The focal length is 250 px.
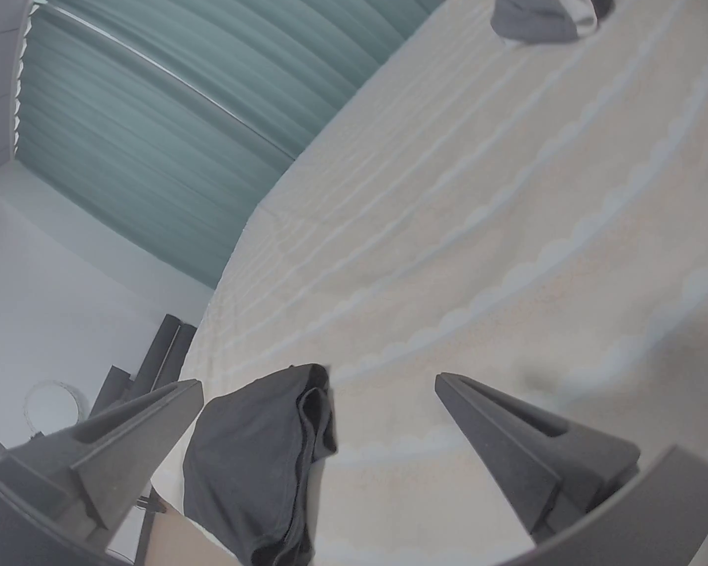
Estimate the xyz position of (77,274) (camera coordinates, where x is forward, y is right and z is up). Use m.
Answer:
(1.426, -2.354, -0.002)

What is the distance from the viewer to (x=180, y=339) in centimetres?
189.9

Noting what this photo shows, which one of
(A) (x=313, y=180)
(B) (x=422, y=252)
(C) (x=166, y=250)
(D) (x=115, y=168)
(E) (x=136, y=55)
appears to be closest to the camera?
(B) (x=422, y=252)

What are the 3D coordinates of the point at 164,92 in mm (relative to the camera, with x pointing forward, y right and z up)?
(1042, -1152, 1178)

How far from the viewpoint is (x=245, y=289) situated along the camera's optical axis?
0.646 m

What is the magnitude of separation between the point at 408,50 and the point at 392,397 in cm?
106.8

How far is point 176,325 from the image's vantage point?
6.321 ft

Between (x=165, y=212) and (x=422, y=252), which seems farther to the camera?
(x=165, y=212)

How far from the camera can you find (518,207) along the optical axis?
18.2 centimetres

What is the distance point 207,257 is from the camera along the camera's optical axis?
6.731 feet

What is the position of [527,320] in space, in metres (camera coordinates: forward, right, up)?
(0.148, 0.109, -0.025)

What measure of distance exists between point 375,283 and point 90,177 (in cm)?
257.5

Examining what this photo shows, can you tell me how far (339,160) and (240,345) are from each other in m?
0.493

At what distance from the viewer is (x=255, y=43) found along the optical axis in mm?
962

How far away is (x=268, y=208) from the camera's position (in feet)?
3.449

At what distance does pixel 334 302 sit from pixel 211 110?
5.349ft

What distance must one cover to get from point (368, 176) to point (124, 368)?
7.662ft

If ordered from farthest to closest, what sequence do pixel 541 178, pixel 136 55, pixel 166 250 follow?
pixel 166 250, pixel 136 55, pixel 541 178

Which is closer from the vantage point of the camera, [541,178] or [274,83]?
[541,178]

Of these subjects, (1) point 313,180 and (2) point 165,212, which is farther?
(2) point 165,212

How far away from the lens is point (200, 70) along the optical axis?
1.006 metres

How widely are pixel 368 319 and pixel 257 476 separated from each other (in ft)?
0.668

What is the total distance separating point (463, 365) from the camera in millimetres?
166
